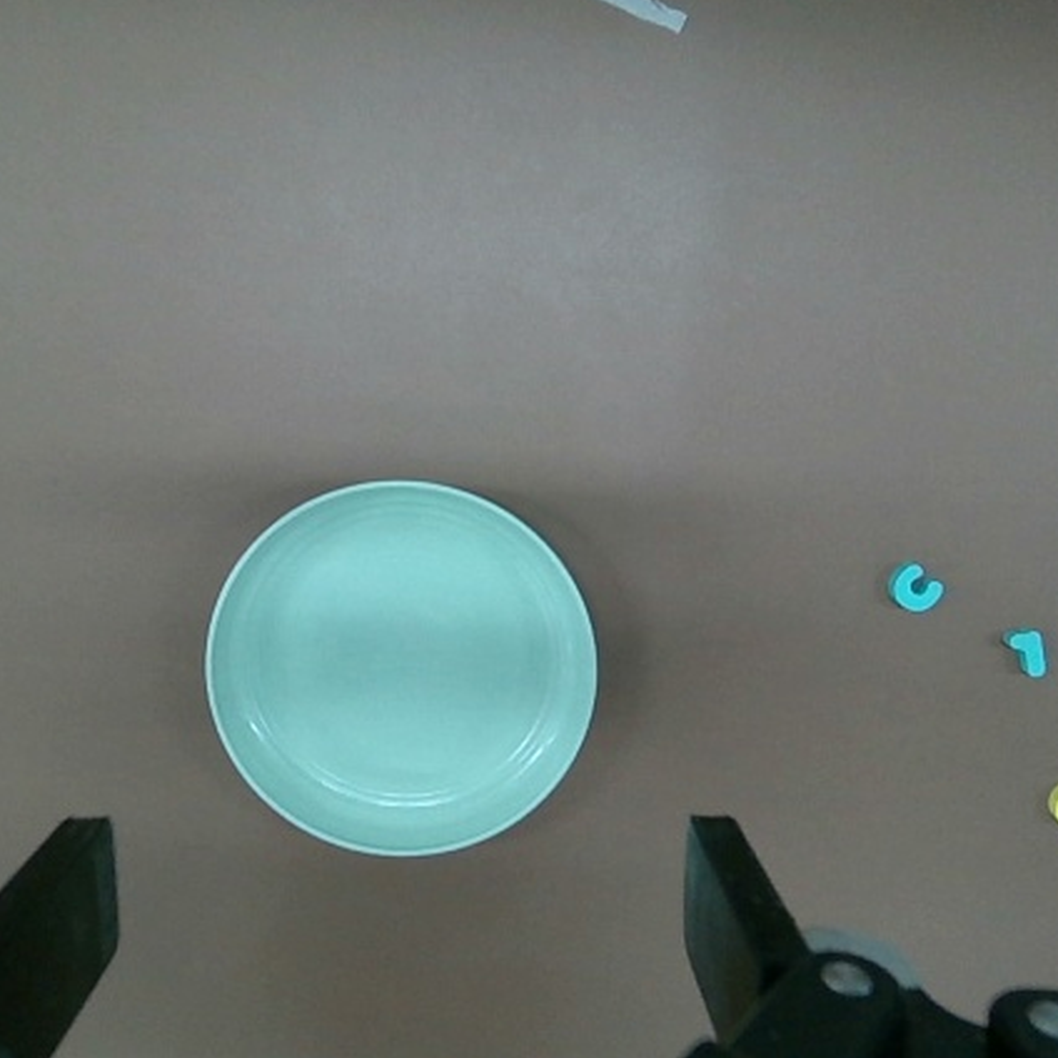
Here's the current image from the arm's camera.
<question>Is the width of the green plate above 9cm? Reply YES or NO.</question>
<answer>YES</answer>
